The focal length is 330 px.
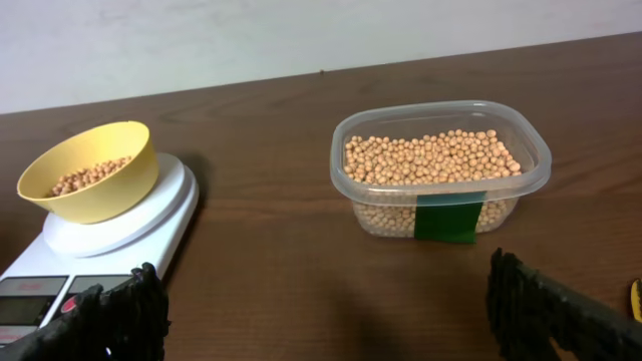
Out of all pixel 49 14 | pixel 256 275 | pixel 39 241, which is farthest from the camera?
pixel 49 14

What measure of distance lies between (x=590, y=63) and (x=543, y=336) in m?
0.559

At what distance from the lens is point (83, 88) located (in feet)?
2.040

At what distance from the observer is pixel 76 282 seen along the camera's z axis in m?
0.272

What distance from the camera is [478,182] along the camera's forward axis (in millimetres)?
222

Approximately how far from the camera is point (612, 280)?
22.8cm

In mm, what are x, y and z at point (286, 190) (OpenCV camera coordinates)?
(-34, 12, 355)

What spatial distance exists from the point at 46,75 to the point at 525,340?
31.82 inches

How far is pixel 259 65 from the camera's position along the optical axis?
577 mm

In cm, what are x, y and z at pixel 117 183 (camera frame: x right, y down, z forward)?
(-17.2, 0.3, 27.7)

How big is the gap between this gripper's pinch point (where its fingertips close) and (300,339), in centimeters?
15.6

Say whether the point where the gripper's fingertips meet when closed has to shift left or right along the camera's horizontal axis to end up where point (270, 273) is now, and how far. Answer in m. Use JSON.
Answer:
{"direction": "left", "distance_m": 0.040}

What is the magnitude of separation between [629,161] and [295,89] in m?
0.432

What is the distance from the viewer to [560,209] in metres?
0.280

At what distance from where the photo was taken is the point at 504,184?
21.7cm

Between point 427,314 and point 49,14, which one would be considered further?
point 49,14

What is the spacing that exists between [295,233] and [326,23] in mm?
377

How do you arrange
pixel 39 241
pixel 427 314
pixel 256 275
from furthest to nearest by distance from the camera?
1. pixel 39 241
2. pixel 256 275
3. pixel 427 314

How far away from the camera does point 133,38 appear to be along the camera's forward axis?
0.557 metres

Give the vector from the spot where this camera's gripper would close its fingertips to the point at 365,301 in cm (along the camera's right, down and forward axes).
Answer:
(3.6, 5.7, 14.9)

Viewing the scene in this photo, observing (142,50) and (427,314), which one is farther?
(142,50)

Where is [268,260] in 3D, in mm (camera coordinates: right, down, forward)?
(-44, 71, 287)

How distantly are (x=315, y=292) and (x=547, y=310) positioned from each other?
0.660ft

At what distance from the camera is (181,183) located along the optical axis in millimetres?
331

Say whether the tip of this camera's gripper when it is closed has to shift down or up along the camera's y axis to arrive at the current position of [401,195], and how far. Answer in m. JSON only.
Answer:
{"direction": "up", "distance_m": 0.024}

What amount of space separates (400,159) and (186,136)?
33.1cm

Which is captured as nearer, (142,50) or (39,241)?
(39,241)
